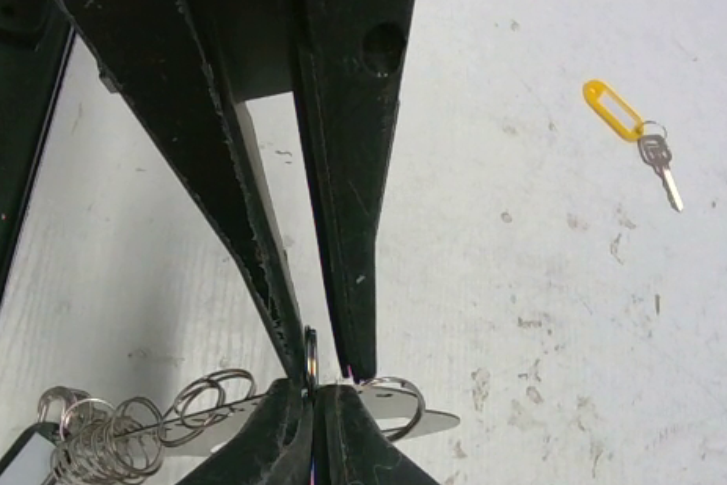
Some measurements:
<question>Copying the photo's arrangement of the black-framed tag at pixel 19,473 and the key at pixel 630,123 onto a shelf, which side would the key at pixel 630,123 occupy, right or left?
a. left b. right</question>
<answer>b</answer>
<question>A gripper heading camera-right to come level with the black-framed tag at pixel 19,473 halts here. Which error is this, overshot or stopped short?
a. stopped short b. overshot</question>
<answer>b</answer>
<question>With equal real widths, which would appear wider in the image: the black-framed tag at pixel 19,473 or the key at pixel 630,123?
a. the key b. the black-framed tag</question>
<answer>b</answer>
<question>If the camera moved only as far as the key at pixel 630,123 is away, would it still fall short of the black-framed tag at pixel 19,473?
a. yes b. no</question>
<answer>b</answer>
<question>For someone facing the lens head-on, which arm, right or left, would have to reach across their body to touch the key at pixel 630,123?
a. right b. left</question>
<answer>a</answer>
